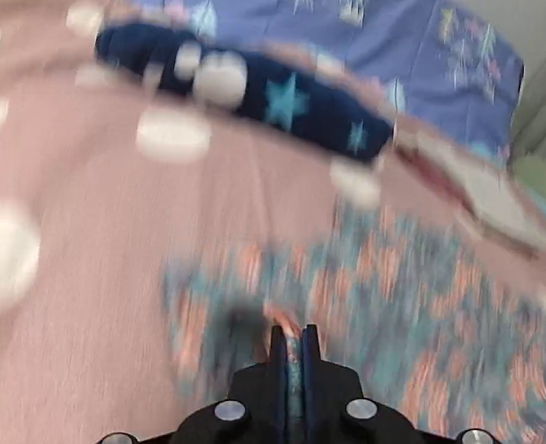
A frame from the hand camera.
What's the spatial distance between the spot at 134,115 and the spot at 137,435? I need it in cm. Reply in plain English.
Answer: My estimate is 26.8 centimetres.
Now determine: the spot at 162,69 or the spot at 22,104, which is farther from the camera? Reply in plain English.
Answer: I'd go with the spot at 162,69.
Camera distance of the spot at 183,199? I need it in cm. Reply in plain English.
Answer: Roughly 25.7 centimetres.
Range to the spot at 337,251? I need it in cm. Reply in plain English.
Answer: The spot at 337,251 sits about 28.7 centimetres away.
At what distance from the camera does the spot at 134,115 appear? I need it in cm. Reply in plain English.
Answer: The depth is 31.5 centimetres.
